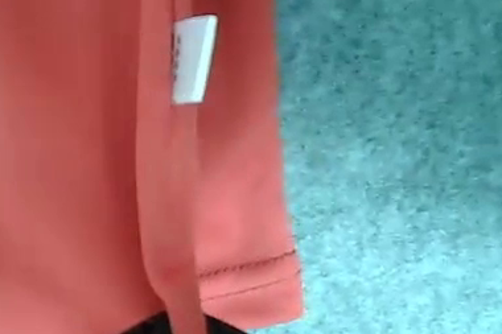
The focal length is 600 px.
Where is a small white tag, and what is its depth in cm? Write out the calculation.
Pixel: (193, 42)
Endpoints: (194, 16), (194, 103)
Size in pixels = 103 − 16 = 87 px
True size ≈ 1.7 cm
Depth = focal length × true size / size in pixels = 600 × 1.7 / 87 = 11.7 cm
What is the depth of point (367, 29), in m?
0.153
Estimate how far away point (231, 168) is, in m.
0.155
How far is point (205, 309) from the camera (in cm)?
16.7
